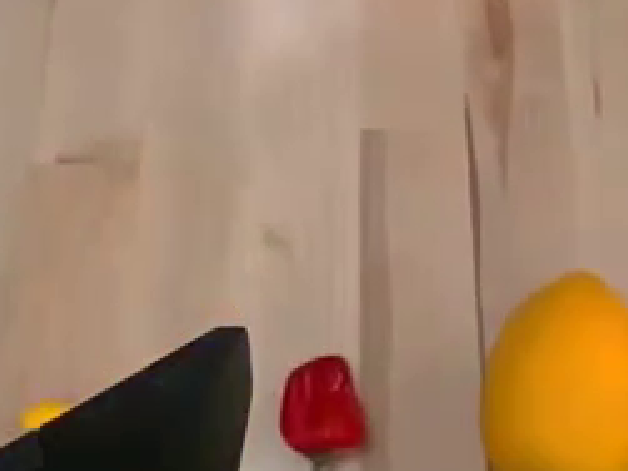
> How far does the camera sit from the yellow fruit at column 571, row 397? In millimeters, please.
233 millimeters
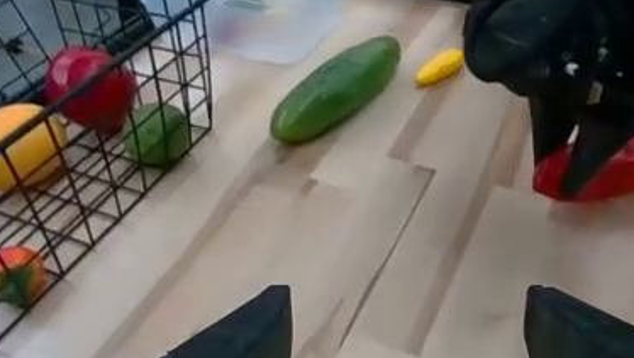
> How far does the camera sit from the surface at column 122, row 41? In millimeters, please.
603 millimeters
